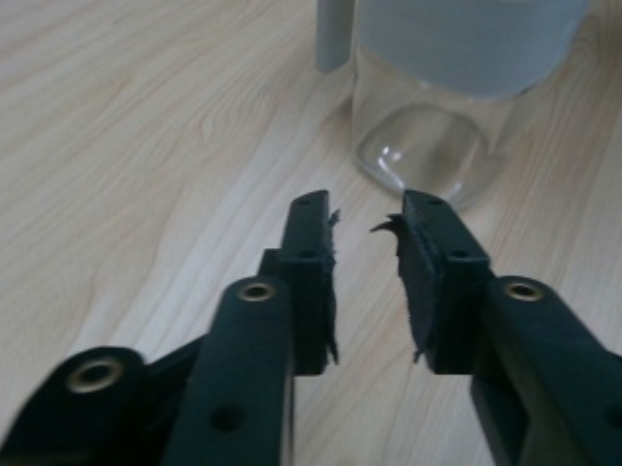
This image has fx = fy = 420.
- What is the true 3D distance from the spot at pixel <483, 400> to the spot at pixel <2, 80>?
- 32.9 centimetres.
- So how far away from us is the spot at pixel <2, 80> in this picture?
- 27.6 centimetres.
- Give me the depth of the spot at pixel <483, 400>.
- 7.5 centimetres.
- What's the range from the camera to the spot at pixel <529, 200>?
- 20.3 centimetres.
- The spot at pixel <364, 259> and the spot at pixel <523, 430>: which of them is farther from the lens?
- The spot at pixel <364, 259>.
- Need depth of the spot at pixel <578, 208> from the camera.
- 19.9 centimetres.
